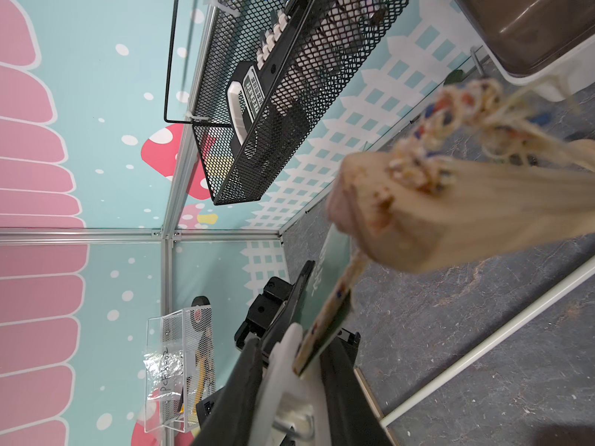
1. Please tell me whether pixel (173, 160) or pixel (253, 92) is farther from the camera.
pixel (173, 160)
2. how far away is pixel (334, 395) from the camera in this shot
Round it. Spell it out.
seven centimetres
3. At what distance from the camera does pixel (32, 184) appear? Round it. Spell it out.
fifty-two centimetres
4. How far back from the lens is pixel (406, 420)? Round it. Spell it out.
fifty-four centimetres
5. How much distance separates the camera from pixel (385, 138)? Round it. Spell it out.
sixty-three centimetres
